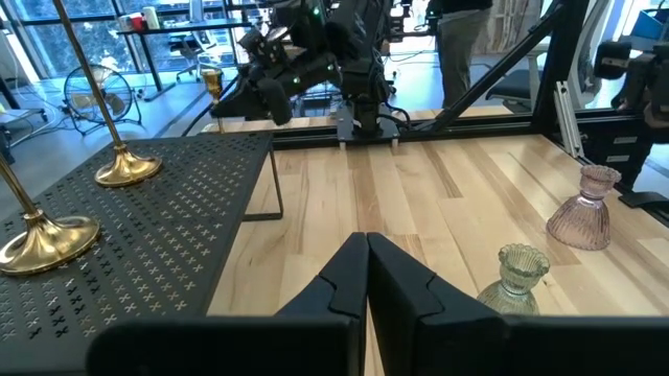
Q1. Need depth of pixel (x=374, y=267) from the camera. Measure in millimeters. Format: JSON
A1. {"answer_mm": 86}

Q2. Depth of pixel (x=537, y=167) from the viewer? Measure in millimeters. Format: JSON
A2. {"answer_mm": 620}

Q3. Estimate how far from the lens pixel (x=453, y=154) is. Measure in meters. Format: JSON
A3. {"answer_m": 0.688}

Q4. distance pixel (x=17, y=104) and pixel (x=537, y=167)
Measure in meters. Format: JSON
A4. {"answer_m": 5.082}

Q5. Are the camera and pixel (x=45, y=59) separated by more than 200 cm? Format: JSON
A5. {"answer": true}

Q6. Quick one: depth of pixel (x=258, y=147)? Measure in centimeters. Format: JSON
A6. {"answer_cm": 42.0}

